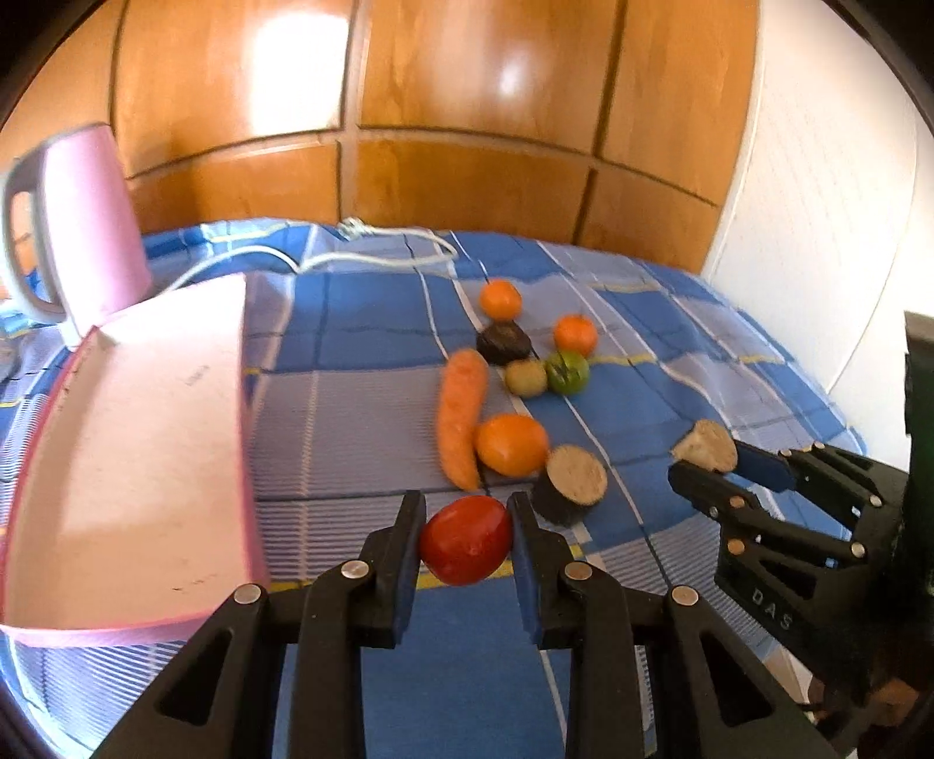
[request] Quick check: width of the red tomato?
[reply] ~1.1 inches
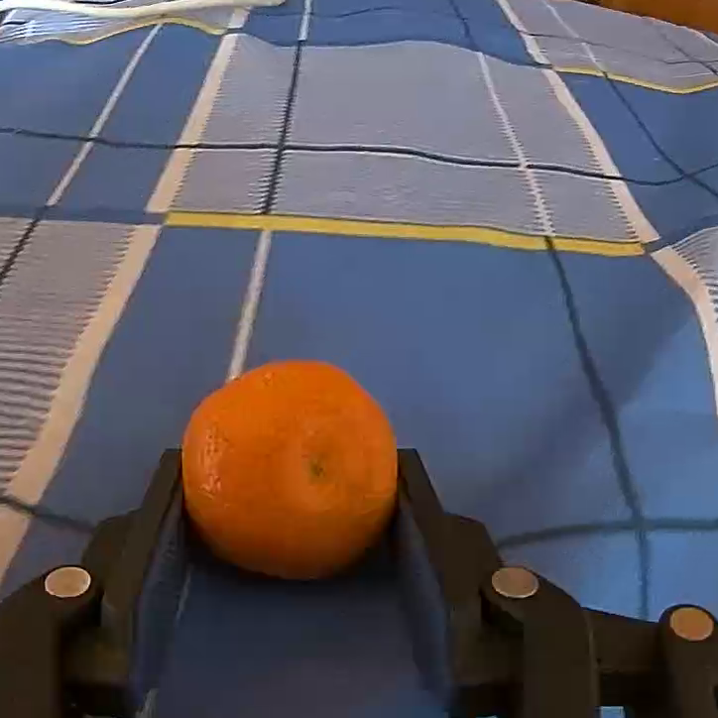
[request] Quick check: width of the orange located at 288,454?
[reply] ~1.5 inches
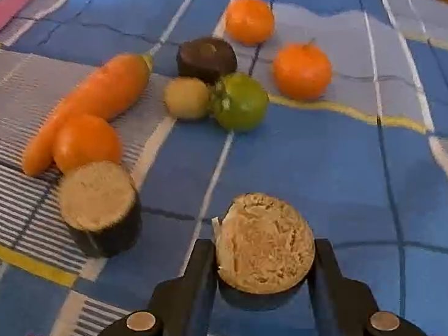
[request] Quick check: width of the green tomato?
[reply] ~1.2 inches
